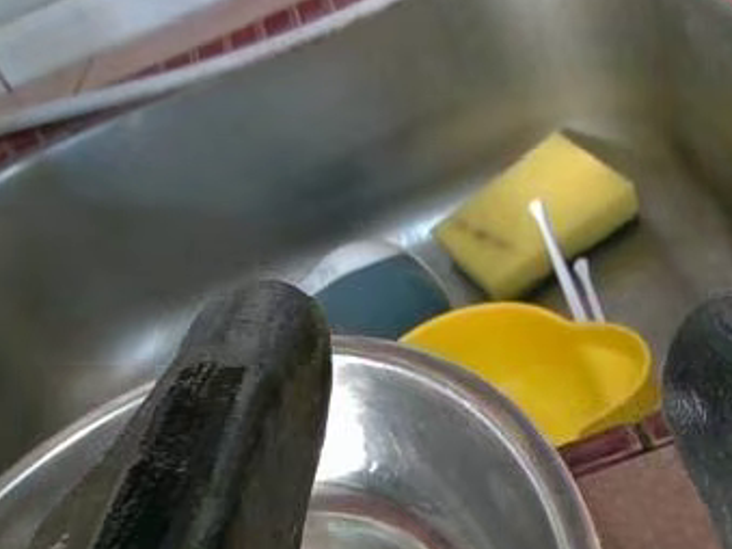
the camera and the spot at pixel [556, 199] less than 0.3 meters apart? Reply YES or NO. NO
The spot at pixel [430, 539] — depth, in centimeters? Somewhere near 16.9 centimeters.
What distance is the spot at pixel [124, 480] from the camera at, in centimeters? About 6.7 centimeters from the camera.
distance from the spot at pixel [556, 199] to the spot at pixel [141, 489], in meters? My estimate is 0.397 meters.
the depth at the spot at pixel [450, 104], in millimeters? I'd say 464 millimeters.
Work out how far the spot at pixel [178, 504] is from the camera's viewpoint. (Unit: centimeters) Roughly 6.5 centimeters from the viewpoint.
